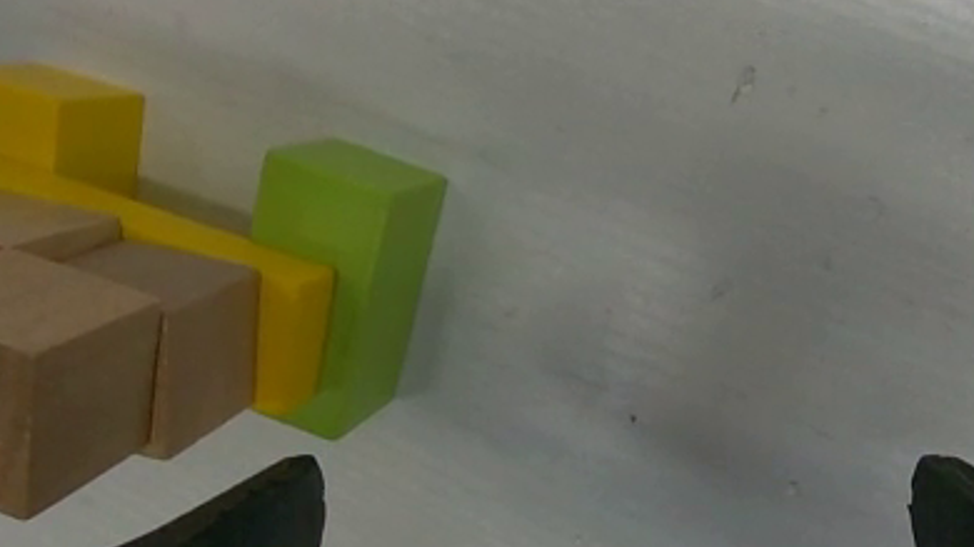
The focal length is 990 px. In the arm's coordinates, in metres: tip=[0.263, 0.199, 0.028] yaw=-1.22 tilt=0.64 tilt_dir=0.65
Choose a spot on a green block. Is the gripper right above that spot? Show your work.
Green block: pixel (343, 206)
Spot straight below the gripper: (672, 376)
Gap right in the image ≈ -0.053 m
Gap up in the image ≈ 0.034 m
Image right, in the arm's axes = (cos(yaw), sin(yaw)) = (cos(-1.22), sin(-1.22)) = (0.344, -0.939)
Image up, in the arm's axes = (-sin(yaw), cos(yaw)) = (0.939, 0.344)
Move = gap right · image right + gap up · image up = -0.053 · (0.344, -0.939) + 0.034 · (0.939, 0.344) = (0.014, 0.061) m
Target = tip + move = (0.263, 0.199) + (0.014, 0.061) = (0.277, 0.260) m
Length of the move = √(0.014² + 0.061²) = 0.063 m
Lined up (within 0.02 m)? 0.063 ≥ 0.02, so no
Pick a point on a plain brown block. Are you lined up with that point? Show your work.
Plain brown block: pixel (3, 363)
Spot straight below the gripper: (672, 376)
Gap right in the image ≈ -0.066 m
Gap up in the image ≈ 0.023 m
Image right, in the arm's axes = (cos(yaw), sin(yaw)) = (cos(-1.22), sin(-1.22)) = (0.344, -0.939)
Image up, in the arm's axes = (-sin(yaw), cos(yaw)) = (0.939, 0.344)
Move = gap right · image right + gap up · image up = -0.066 · (0.344, -0.939) + 0.023 · (0.939, 0.344) = (-0.001, 0.070) m
Target = tip + move = (0.263, 0.199) + (-0.001, 0.070) = (0.262, 0.269) m
Length of the move = √((-0.001)² + 0.070²) = 0.070 m
Lined up (within 0.02 m)? 0.070 ≥ 0.02, so no
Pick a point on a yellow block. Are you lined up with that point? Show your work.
Yellow block: pixel (66, 123)
Spot straight below the gripper: (672, 376)
Gap right in the image ≈ -0.108 m
Gap up in the image ≈ 0.048 m
Image right, in the arm's axes = (cos(yaw), sin(yaw)) = (cos(-1.22), sin(-1.22)) = (0.344, -0.939)
Image up, in the arm's axes = (-sin(yaw), cos(yaw)) = (0.939, 0.344)
Move = gap right · image right + gap up · image up = -0.108 · (0.344, -0.939) + 0.048 · (0.939, 0.344) = (0.008, 0.118) m
Target = tip + move = (0.263, 0.199) + (0.008, 0.118) = (0.271, 0.317) m
Length of the move = √(0.008² + 0.118²) = 0.118 m
Lined up (within 0.02 m)? 0.118 ≥ 0.02, so no
